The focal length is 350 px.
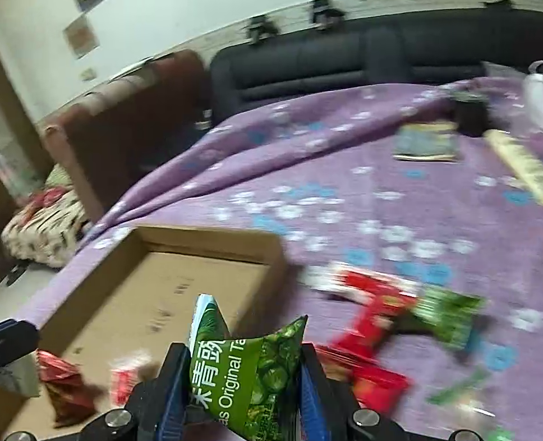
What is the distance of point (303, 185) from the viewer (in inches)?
16.85

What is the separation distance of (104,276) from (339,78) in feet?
4.265

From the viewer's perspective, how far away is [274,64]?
1456 millimetres

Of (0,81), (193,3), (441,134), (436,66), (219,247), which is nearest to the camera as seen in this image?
(219,247)

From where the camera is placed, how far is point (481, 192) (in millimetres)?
316

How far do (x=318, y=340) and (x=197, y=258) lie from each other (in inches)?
6.86

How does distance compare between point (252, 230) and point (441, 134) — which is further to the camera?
point (441, 134)

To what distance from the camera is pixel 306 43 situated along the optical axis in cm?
137.7

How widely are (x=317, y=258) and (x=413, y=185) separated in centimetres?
14.7

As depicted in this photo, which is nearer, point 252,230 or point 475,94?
point 252,230

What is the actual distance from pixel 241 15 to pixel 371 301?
5.904ft

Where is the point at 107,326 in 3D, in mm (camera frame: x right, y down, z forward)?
(-165, 105, 309)

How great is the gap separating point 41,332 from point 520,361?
0.417 meters

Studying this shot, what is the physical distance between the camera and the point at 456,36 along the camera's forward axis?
1.088m

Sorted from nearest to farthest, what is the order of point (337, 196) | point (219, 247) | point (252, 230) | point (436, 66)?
point (252, 230) < point (219, 247) < point (337, 196) < point (436, 66)

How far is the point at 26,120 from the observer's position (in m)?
2.619

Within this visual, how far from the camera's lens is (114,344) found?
0.933 ft

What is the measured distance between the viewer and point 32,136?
2.697m

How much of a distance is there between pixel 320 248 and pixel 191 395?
0.235 meters

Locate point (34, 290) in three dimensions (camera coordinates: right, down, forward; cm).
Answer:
(-163.6, 44.7, 195.0)

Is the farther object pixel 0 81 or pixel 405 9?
pixel 0 81

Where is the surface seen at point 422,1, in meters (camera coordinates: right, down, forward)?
(0.691, -1.005, 1.225)

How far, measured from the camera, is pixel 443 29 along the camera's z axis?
3.635 ft
